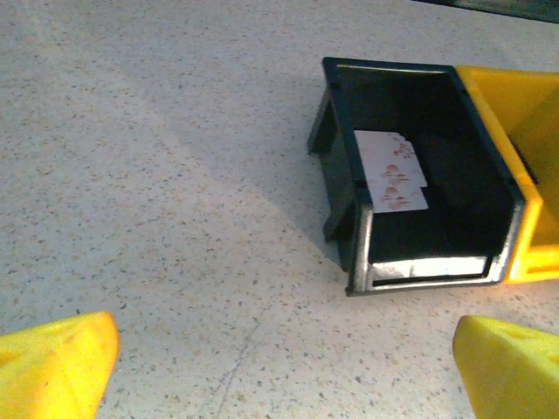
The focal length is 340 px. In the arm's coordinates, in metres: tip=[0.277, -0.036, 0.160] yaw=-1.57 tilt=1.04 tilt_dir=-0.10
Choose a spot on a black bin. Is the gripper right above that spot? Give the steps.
Black bin: at (336, 188)
Where the gripper would land: (245, 383)
Gap right in the image ≈ 0.062 m
Gap up in the image ≈ 0.140 m
Image right, in the arm's axes = (cos(yaw), sin(yaw)) = (cos(-1.57), sin(-1.57)) = (0.001, -1.000)
Image up, in the arm's axes = (-sin(yaw), cos(yaw)) = (1.000, 0.001)
Move = gap right * image right + gap up * image up = 0.062 * (0.001, -1.000) + 0.140 * (1.000, 0.001) = (0.140, -0.062) m
New position = tip + move = (0.277, -0.036) + (0.140, -0.062) = (0.417, -0.098) m
Length of the move = sqrt(0.140^2 + (-0.062)^2) = 0.153 m
Lined up (within 0.02 m)? 0.153 >= 0.02, so no
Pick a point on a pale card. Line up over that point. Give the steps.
Pale card: at (389, 170)
Where the gripper would land: (245, 383)
Gap right in the image ≈ 0.122 m
Gap up in the image ≈ 0.180 m
Image right, in the arm's axes = (cos(yaw), sin(yaw)) = (cos(-1.57), sin(-1.57)) = (0.001, -1.000)
Image up, in the arm's axes = (-sin(yaw), cos(yaw)) = (1.000, 0.001)
Move = gap right * image right + gap up * image up = 0.122 * (0.001, -1.000) + 0.180 * (1.000, 0.001) = (0.180, -0.122) m
New position = tip + move = (0.277, -0.036) + (0.180, -0.122) = (0.457, -0.158) m
Length of the move = sqrt(0.180^2 + (-0.122)^2) = 0.217 m
Lined up to begin with (within 0.02 m)? 0.217 >= 0.02, so no
